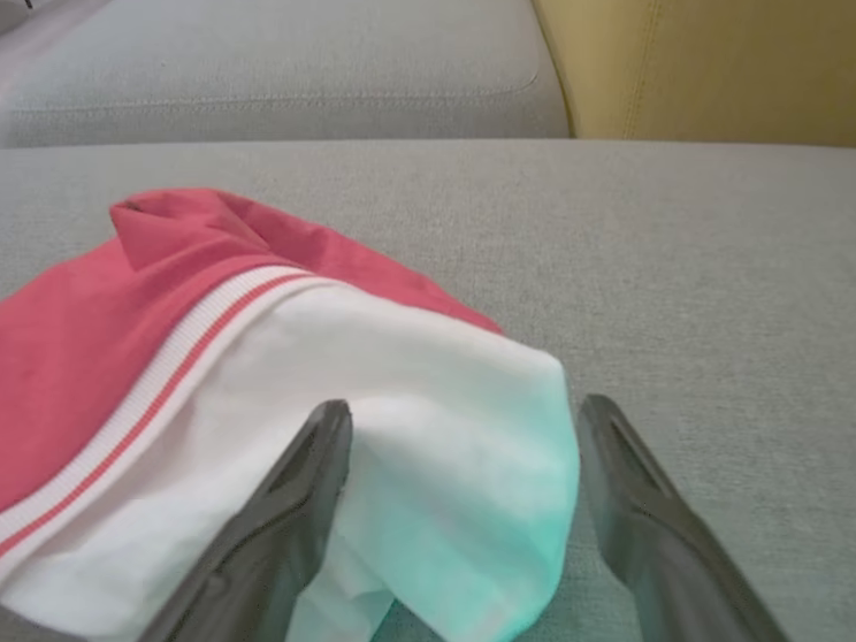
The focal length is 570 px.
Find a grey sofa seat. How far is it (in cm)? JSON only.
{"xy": [330, 23], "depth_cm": 54.7}
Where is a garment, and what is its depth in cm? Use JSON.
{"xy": [48, 435], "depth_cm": 13.2}
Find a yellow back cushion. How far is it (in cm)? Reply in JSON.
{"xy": [770, 27], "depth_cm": 40.5}
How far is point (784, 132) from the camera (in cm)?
46.1
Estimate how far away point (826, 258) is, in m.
0.25
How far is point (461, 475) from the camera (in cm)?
11.9
